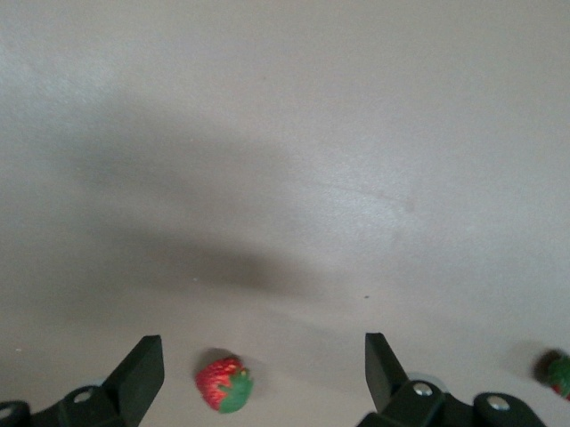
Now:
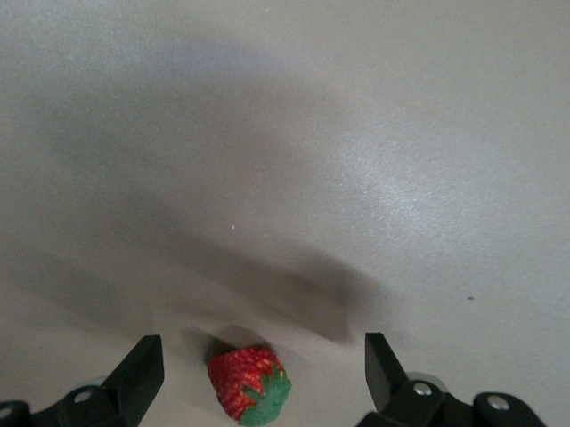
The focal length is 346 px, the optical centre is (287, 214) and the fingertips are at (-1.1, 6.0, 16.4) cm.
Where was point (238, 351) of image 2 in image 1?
[213, 364]
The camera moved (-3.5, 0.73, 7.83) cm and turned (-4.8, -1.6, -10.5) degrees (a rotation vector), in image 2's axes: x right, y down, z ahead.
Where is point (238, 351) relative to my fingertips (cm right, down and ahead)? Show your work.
Same point in image 1: (213, 364)
Lens distortion: small
Corrected for the turn = (213, 364) rotated by (4.8, 1.6, 10.5) degrees = (203, 316)
Parallax in x = 203 − 238 = -35 px
Pixels from centre = 203 − 287 = -84 px
Depth = (focal length × move right − pixels from centre × move ahead) / parallax = (346 × (-3.5) − (-84) × 7.83) / (-35) = (-1211 − (-657.72)) / (-35) = -553.28 / (-35) = 15.8 cm
Right of the camera = (x − centre x) × depth / focal length = (238 − 287) × 15.8 / 346 = -2.2 cm
Down from the camera = (y − centre y) × depth / focal length = (351 − 214) × 15.8 / 346 = 6.3 cm
From the fingertips = (right, down, depth) − fingertips = (-2.2, 6.3, 15.8) − (-1.1, 6.0, 16.4) = (-1.1, 0.3, -0.6) cm
Is that point where the fingertips would close? yes
